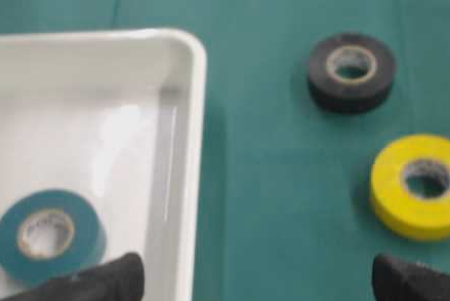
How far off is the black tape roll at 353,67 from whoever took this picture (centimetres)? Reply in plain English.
The depth of the black tape roll at 353,67 is 51.1 centimetres.
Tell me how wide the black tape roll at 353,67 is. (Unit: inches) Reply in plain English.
Width-wise, the black tape roll at 353,67 comes in at 2.5 inches.
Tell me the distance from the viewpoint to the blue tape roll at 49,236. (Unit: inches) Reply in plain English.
Seen from the camera, the blue tape roll at 49,236 lies at a depth of 17.8 inches.
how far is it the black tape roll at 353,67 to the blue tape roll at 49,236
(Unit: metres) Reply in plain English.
In the real scene, the black tape roll at 353,67 and the blue tape roll at 49,236 are separated by 0.263 metres, point to point.
